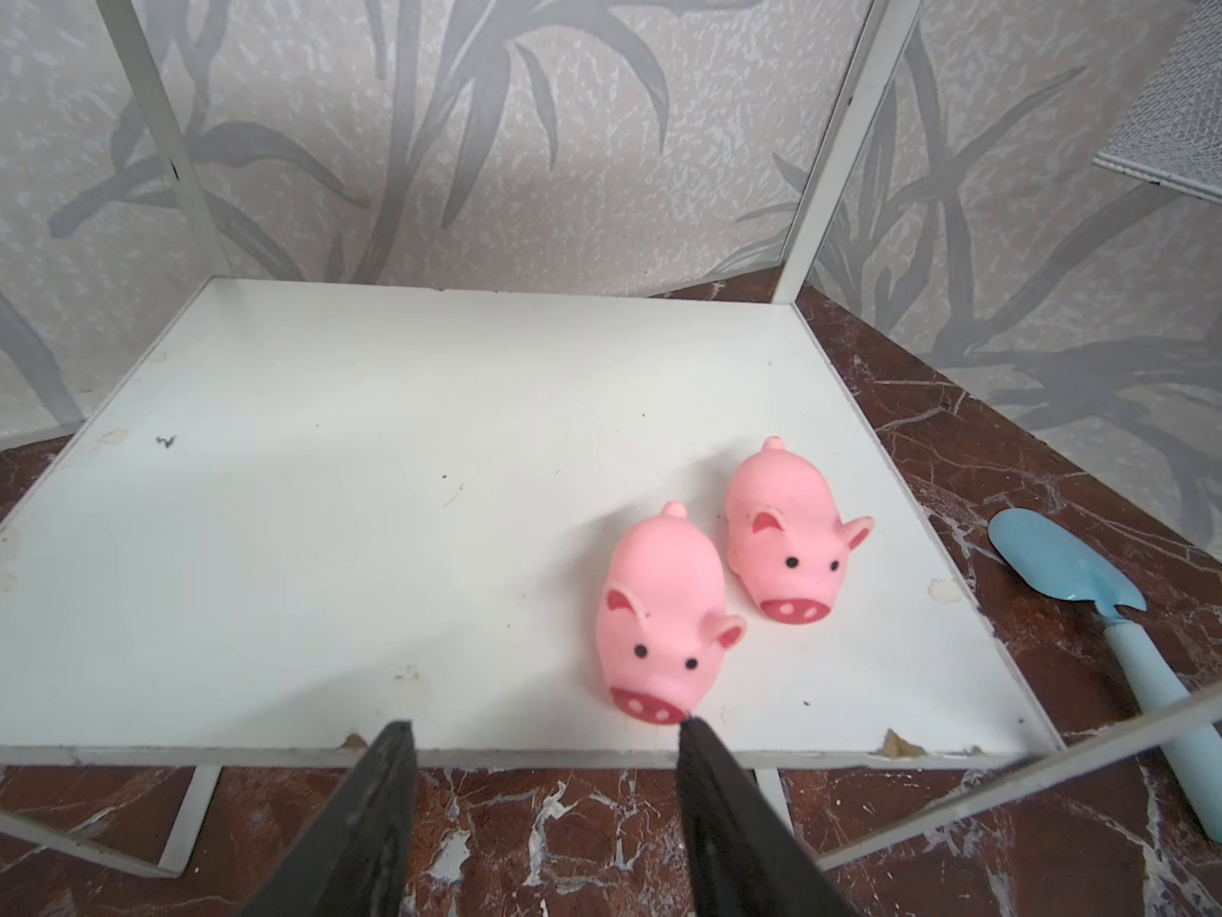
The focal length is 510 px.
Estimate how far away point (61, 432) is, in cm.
42.0
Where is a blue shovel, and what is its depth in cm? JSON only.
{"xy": [1050, 558], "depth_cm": 35.3}
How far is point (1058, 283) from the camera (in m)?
0.48
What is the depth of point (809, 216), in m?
0.24
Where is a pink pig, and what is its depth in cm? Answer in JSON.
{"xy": [668, 628], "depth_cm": 11.7}
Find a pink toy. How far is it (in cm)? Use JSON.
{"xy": [790, 542], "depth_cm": 13.6}
